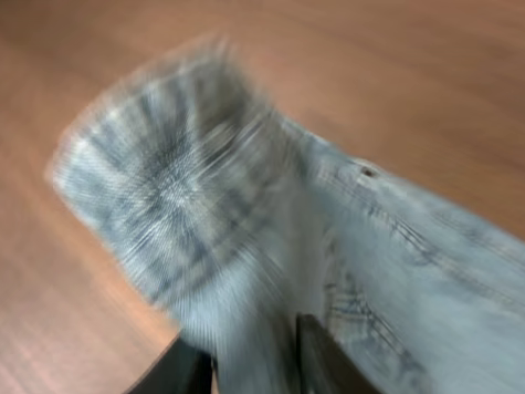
How far do the fingertips need to slide left or right to match up with the denim near [421, 269]? Measure in metres. Answer: 0.099 metres to the right.
What depth does the camera see the denim near [421, 269] at? Measure in metres. Answer: 0.223 metres.
